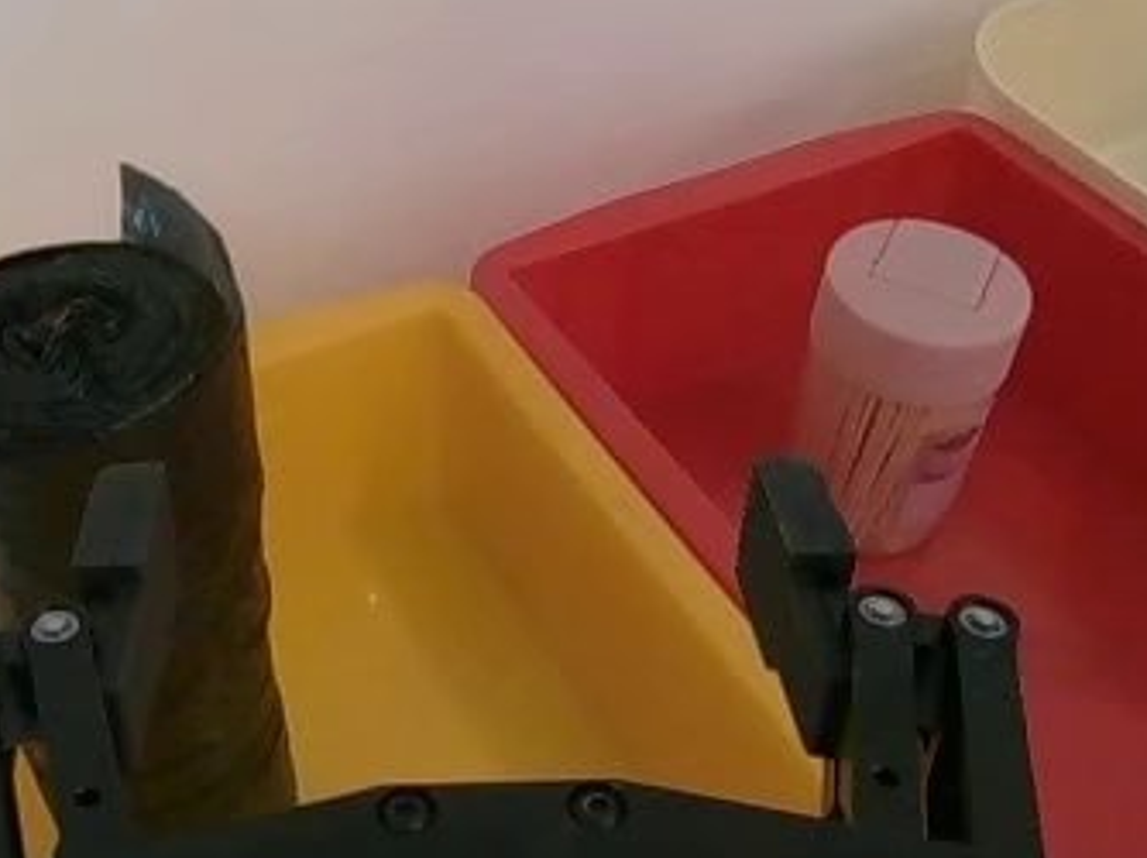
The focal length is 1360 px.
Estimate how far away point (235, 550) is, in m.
0.21
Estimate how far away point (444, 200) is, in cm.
42.1
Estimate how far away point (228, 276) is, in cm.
20.8
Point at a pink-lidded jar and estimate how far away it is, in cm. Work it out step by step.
Location: (918, 320)
Edges: (811, 352), (985, 416)
Apparent size = √((985 - 811)² + (416 - 352)²) = 185 px
Actual size ≈ 4.7 cm
Depth = focal length · actual size / apparent size = 1360 · 4.7 / 185 = 34.6 cm
